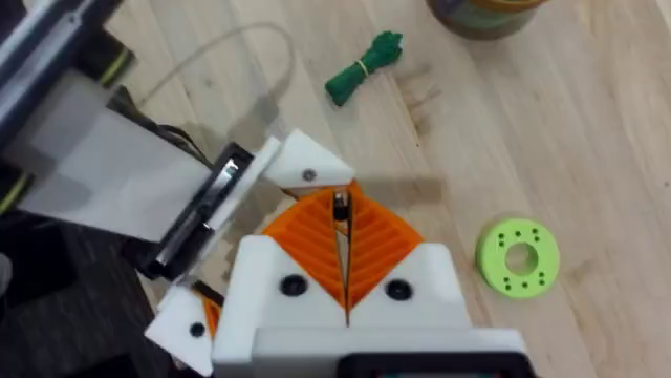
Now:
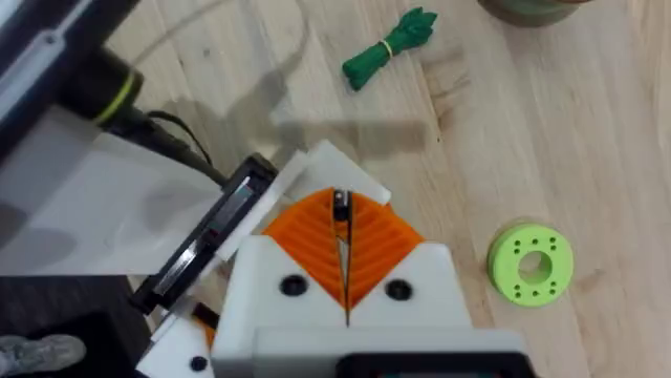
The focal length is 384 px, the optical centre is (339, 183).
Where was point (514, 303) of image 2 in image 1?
[505, 296]
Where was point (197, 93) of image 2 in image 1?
[202, 118]
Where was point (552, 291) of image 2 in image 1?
[541, 282]
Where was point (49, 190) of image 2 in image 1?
[70, 142]
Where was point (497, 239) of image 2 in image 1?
[483, 234]
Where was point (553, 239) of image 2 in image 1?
[535, 231]
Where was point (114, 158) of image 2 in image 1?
[118, 124]
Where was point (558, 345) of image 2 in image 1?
[557, 339]
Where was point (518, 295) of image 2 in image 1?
[508, 287]
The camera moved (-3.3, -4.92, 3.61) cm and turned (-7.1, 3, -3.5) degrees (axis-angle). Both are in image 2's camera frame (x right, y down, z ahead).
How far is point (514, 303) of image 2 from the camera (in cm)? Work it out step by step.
In image 1: (505, 296)
Lens distortion: small
Corrected for the turn = (505, 296) rotated by (7.1, -3, 3.5) degrees = (472, 253)
Disparity in y = 253 − 303 = -50 px
Pixels from centre = 253 − 183 = 70 px
Depth = (focal length × move down − pixels from centre × move ahead) / disparity = (384 × (-4.92) − 70 × 3.61) / (-50) = (-1889.28 − 252.7) / (-50) = -2141.98 / (-50) = 42.8 cm
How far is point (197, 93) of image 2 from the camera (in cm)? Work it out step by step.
In image 1: (202, 118)
Lens distortion: small
Corrected for the turn = (202, 118) rotated by (7.1, -3, 3.5) degrees = (180, 56)
Disparity in y = 56 − 93 = -37 px
Pixels from centre = 56 − 183 = -127 px
Depth = (focal length × move down − pixels from centre × move ahead) / disparity = (384 × (-4.92) − (-127) × 3.61) / (-37) = (-1889.28 − (-458.47)) / (-37) = -1430.81 / (-37) = 38.7 cm
